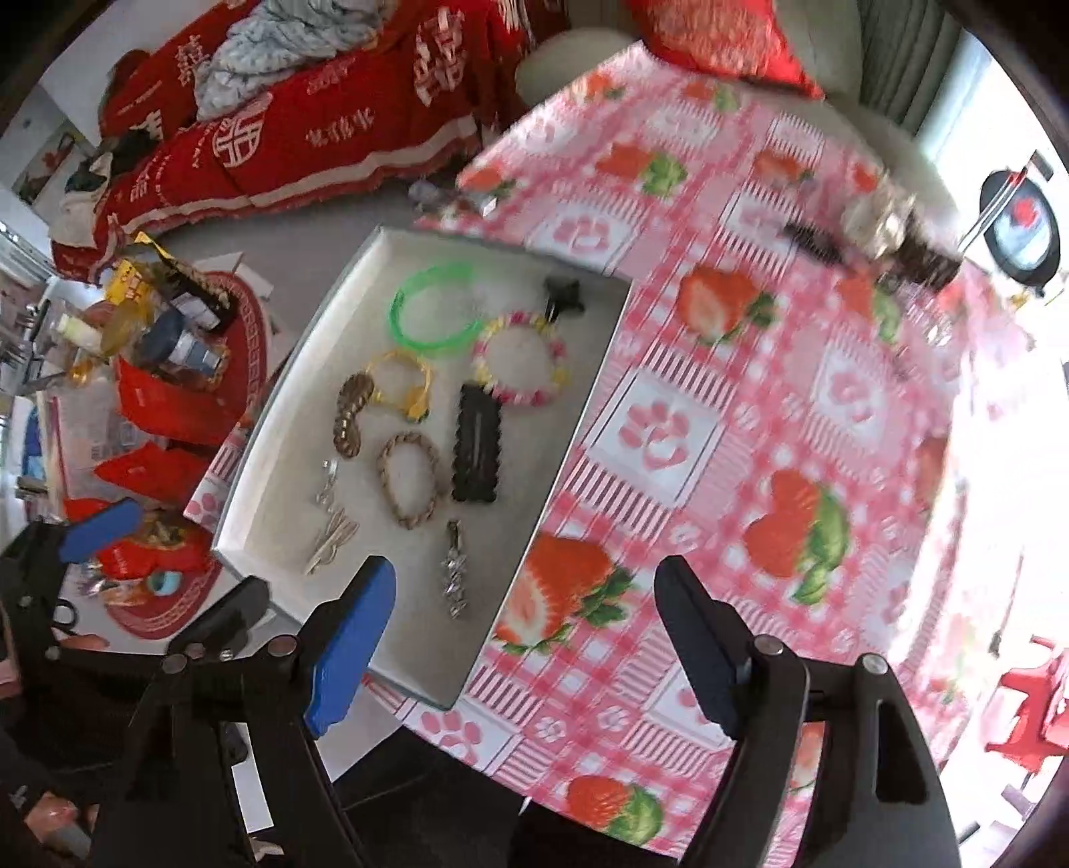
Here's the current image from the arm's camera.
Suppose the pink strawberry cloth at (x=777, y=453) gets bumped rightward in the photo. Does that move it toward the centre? no
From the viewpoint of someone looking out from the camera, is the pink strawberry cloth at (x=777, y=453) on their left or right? right
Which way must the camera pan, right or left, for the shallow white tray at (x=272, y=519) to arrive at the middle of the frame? left
